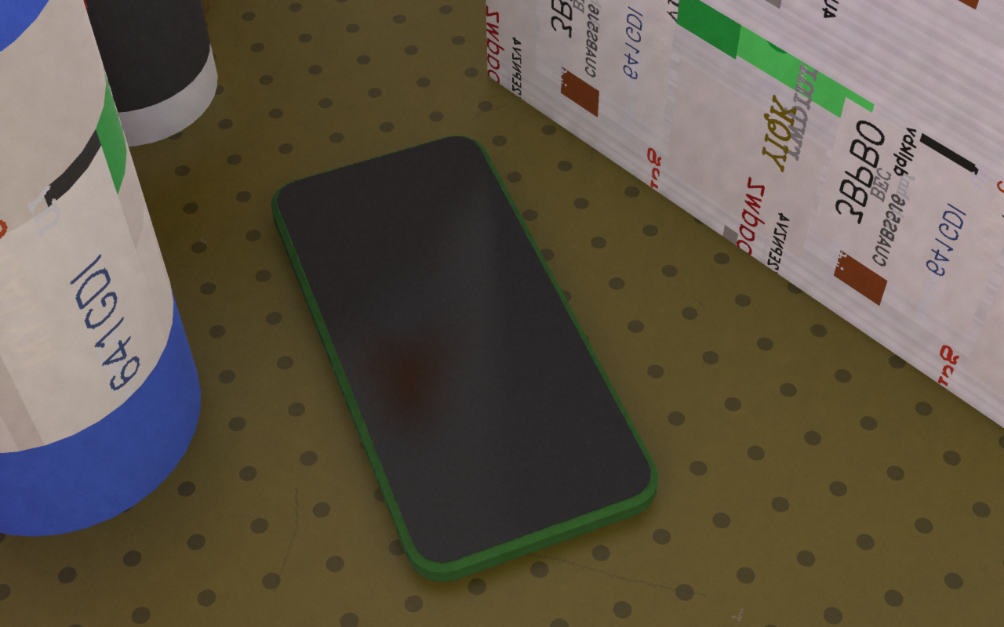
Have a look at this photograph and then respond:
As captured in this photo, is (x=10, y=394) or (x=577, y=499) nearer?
(x=10, y=394)

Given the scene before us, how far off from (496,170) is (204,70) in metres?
0.10

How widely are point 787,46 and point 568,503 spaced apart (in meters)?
0.13

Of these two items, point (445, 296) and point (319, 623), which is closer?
point (319, 623)

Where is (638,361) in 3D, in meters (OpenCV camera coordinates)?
(0.038, 0.013, 0.400)

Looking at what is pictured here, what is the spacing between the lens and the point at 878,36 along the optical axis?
0.34 m

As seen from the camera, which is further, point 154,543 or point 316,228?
point 316,228

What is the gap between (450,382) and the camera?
386mm

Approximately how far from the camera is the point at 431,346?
394 mm

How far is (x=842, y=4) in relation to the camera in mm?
337

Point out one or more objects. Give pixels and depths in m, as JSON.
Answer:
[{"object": "phone", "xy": [460, 359], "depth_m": 0.391}]

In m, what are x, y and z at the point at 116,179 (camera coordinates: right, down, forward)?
(-0.084, -0.029, 0.311)

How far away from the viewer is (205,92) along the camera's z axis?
0.46 metres

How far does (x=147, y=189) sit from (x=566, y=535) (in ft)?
0.58

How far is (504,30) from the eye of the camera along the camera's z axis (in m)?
0.45

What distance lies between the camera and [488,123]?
18.02 inches

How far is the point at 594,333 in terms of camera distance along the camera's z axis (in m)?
0.41
